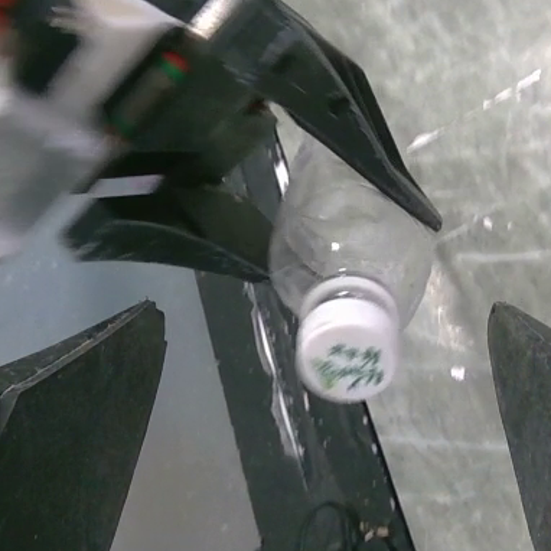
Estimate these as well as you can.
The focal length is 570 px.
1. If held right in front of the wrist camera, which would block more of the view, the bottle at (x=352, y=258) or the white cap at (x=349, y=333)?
the bottle
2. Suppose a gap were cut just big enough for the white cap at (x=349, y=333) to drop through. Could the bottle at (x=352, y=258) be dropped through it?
no
